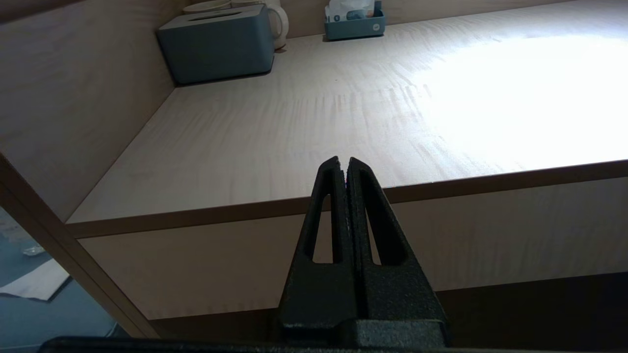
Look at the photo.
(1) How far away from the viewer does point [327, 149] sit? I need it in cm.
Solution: Around 30.0cm.
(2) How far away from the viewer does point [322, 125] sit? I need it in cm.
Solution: Around 33.4cm.
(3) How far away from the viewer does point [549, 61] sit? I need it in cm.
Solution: Around 40.0cm.
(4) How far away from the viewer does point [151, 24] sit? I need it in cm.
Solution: Around 41.5cm.
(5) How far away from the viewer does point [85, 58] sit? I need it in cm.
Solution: Around 29.6cm.
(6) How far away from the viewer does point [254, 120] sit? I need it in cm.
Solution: Around 35.9cm.
